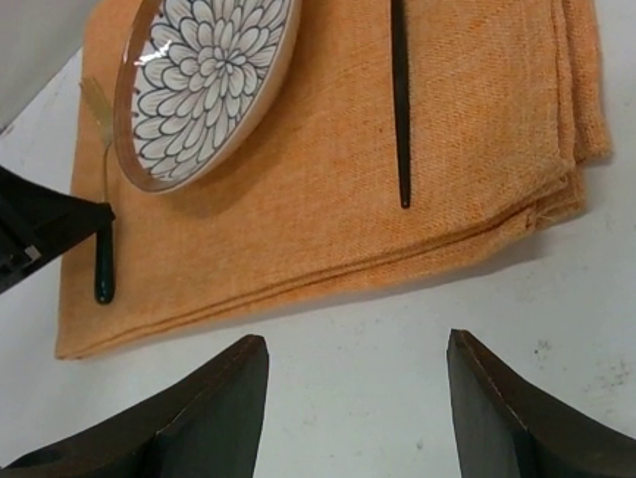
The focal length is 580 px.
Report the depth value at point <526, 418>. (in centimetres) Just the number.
8.4
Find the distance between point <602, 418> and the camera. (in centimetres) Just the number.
20.0
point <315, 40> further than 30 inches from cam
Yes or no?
no
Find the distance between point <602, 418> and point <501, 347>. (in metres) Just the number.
0.049
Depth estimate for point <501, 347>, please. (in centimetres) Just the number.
23.6
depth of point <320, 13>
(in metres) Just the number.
0.360
